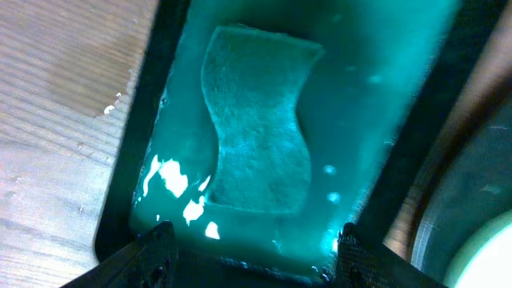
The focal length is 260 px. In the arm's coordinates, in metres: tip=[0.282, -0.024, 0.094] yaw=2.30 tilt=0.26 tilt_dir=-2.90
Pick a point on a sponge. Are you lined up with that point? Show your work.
Sponge: at (257, 137)
Spot straight below the gripper: (242, 170)
Gap right in the picture ≈ 0.010 m
Gap up in the picture ≈ 0.022 m
Picture right, in the arm's axes = (cos(yaw), sin(yaw)) = (cos(2.30), sin(2.30)) = (-0.666, 0.746)
Picture up, in the arm's axes = (-sin(yaw), cos(yaw)) = (-0.746, -0.666)
Move = gap right × picture right + gap up × picture up = 0.010 × (-0.666, 0.746) + 0.022 × (-0.746, -0.666) = (-0.023, -0.007) m
Goal = tip + move = (0.282, -0.024) + (-0.023, -0.007) = (0.259, -0.031) m
Distance to move = √((-0.023)² + (-0.007)²) = 0.024 m
Lined up (within 0.02 m)? 0.024 ≥ 0.02, so no
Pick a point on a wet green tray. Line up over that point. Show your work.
Wet green tray: at (142, 127)
Spot straight below the gripper: (242, 170)
Gap right in the picture ≈ -0.068 m
Gap up in the picture ≈ 0.025 m
Picture right, in the arm's axes = (cos(yaw), sin(yaw)) = (cos(2.30), sin(2.30)) = (-0.666, 0.746)
Picture up, in the arm's axes = (-sin(yaw), cos(yaw)) = (-0.746, -0.666)
Move = gap right × picture right + gap up × picture up = -0.068 × (-0.666, 0.746) + 0.025 × (-0.746, -0.666) = (0.027, -0.067) m
Goal = tip + move = (0.282, -0.024) + (0.027, -0.067) = (0.309, -0.091) m
Distance to move = √(0.027² + (-0.067)²) = 0.072 m
Lined up before moving (within 0.02 m)? 0.072 ≥ 0.02, so no
